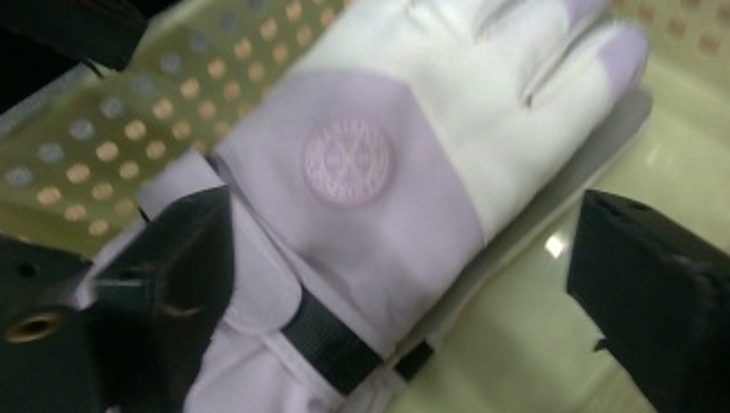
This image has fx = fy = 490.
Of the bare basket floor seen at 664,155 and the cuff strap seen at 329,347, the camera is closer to the cuff strap.
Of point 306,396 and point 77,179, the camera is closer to point 306,396.
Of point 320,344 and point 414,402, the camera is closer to point 320,344.
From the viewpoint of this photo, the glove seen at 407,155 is 16 cm away.
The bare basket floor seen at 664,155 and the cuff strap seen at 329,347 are 17 cm apart.
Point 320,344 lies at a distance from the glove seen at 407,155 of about 7 cm.
